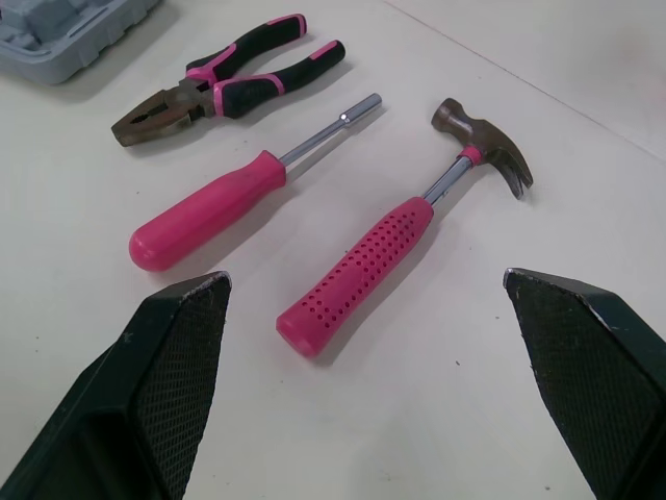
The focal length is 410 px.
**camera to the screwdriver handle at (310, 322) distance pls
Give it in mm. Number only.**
175

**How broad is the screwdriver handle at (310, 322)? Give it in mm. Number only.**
20

